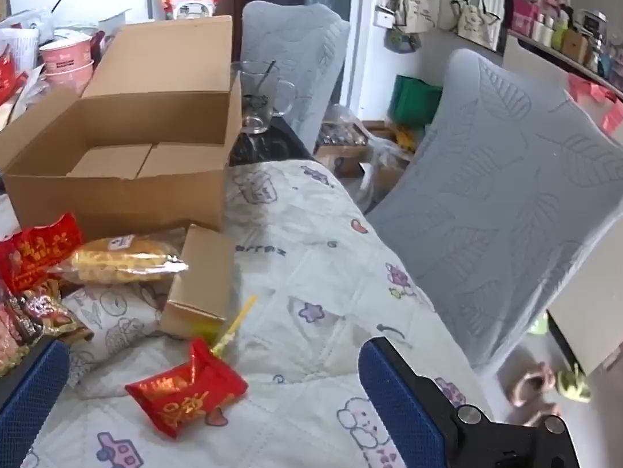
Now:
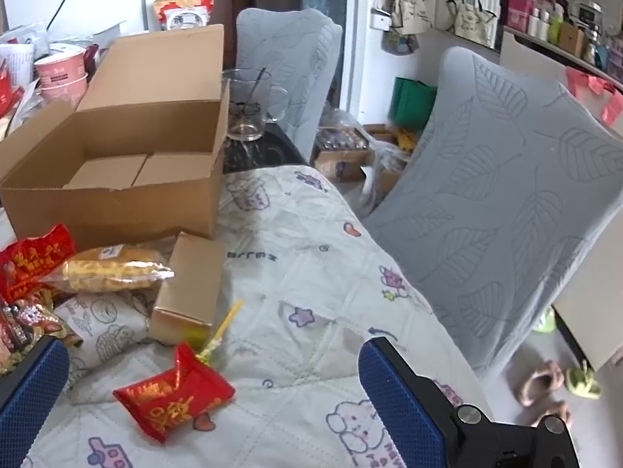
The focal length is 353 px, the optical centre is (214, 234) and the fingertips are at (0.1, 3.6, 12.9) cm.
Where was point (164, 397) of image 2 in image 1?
[179, 392]
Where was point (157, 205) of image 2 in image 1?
[164, 196]
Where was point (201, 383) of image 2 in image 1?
[215, 378]
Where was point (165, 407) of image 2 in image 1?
[180, 402]
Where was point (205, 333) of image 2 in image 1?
[219, 327]
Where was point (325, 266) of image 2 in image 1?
[333, 261]
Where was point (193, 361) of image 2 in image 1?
[207, 356]
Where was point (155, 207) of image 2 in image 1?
[162, 198]
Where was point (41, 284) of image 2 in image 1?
[48, 275]
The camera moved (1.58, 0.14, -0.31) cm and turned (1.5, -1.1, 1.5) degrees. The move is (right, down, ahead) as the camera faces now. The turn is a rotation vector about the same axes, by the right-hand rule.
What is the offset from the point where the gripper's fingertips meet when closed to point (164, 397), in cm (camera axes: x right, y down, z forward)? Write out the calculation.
Same point in image 1: (179, 392)
Lens distortion: noticeable, but triangulation still works here
With the camera's turn undone = (179, 392) rotated by (-1.5, 1.1, -1.5) degrees = (190, 404)
Disparity in x = 190 - 164 = 26 px
Pixels from centre = 190 - 214 = -24 px
Depth = (focal length · move right - pixels from centre · move ahead) / disparity = (353 · 1.58 - (-24) · (-0.31)) / 26 = (557.74 - 7.44) / 26 = 550.3 / 26 = 21.2 cm
Right of the camera ≈ -3.3 cm
Down from the camera ≈ 10.6 cm
Offset = (right, down, depth) - fingertips = (-3.3, 10.6, 21.2) - (0.1, 3.6, 12.9) = (-3.4, 7.0, 8.3) cm
Would the fingertips close on that exact spot? no
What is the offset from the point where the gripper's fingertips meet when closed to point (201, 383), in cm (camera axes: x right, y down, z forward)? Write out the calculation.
Same point in image 1: (215, 378)
Lens distortion: small
With the camera's turn undone = (215, 378) rotated by (-1.5, 1.1, -1.5) degrees = (226, 389)
Disparity in x = 226 - 201 = 25 px
Pixels from centre = 226 - 214 = 12 px
Depth = (focal length · move right - pixels from centre · move ahead) / disparity = (353 · 1.58 - 12 · (-0.31)) / 25 = (557.74 - (-3.72)) / 25 = 561.46 / 25 = 22.5 cm
Right of the camera ≈ -0.9 cm
Down from the camera ≈ 10.1 cm
Offset = (right, down, depth) - fingertips = (-0.9, 10.1, 22.5) - (0.1, 3.6, 12.9) = (-1.0, 6.5, 9.6) cm
Would the fingertips close on that exact spot? no
